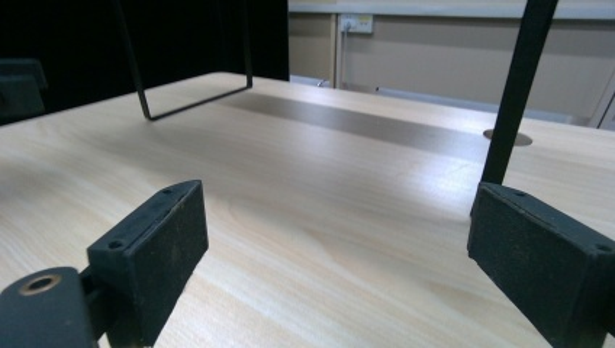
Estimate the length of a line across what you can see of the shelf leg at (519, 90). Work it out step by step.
True size: about 1.2 cm
Edges: (505, 86), (528, 93)
Size in pixels = sqrt((528 - 505)^2 + (93 - 86)^2) = 24 px
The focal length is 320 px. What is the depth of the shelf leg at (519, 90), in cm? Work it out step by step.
Distance = focal length * true size / size in pixels = 320 * 1.2 / 24 = 16.0 cm
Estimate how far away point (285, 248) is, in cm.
22.5
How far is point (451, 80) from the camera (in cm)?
129.8
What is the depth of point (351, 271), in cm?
20.8
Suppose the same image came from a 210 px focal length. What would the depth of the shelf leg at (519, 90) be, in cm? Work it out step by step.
Distance = focal length * true size / size in pixels = 210 * 1.2 / 24 = 10.5 cm
